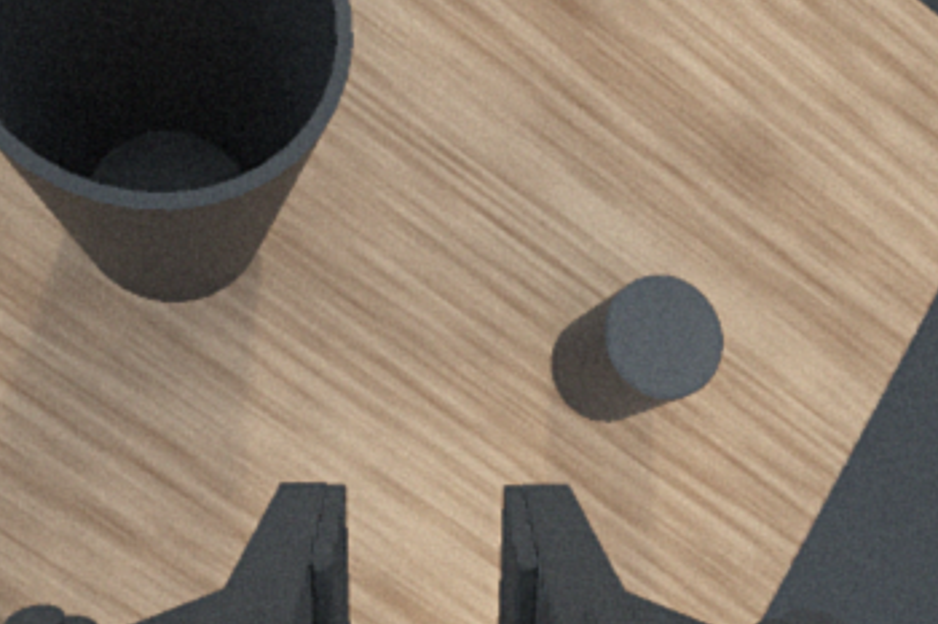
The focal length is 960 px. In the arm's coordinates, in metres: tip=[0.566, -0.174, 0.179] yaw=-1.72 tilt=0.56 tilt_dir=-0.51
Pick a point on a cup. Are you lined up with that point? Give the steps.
Cup: pixel (146, 46)
Going straight down, the gripper lands at: (302, 567)
Offset right in the image ~ -0.045 m
Offset up in the image ~ 0.122 m
Image right, in the arm's axes = (cos(yaw), sin(yaw)) = (cos(-1.72), sin(-1.72)) = (-0.149, -0.989)
Image up, in the arm's axes = (-sin(yaw), cos(yaw)) = (0.989, -0.149)
Move = offset right * image right + offset up * image up = -0.045 * (-0.149, -0.989) + 0.122 * (0.989, -0.149) = (0.127, 0.026) m
Target = tip + move = (0.566, -0.174) + (0.127, 0.026) = (0.693, -0.148) m
Distance to move = sqrt(0.127**2 + 0.026**2) = 0.130 m
Lined up (within 0.02 m)? 0.130 >= 0.02, so no
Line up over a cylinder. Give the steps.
Cylinder: pixel (639, 349)
Going straight down, the gripper lands at: (302, 567)
Offset right in the image ~ 0.080 m
Offset up in the image ~ 0.055 m
Image right, in the arm's axes = (cos(yaw), sin(yaw)) = (cos(-1.72), sin(-1.72)) = (-0.149, -0.989)
Image up, in the arm's axes = (-sin(yaw), cos(yaw)) = (0.989, -0.149)
Move = offset right * image right + offset up * image up = 0.080 * (-0.149, -0.989) + 0.055 * (0.989, -0.149) = (0.042, -0.087) m
Target = tip + move = (0.566, -0.174) + (0.042, -0.087) = (0.608, -0.261) m
Distance to move = sqrt(0.042**2 + (-0.087)**2) = 0.097 m
Already lined up (within 0.02 m)? 0.097 >= 0.02, so no
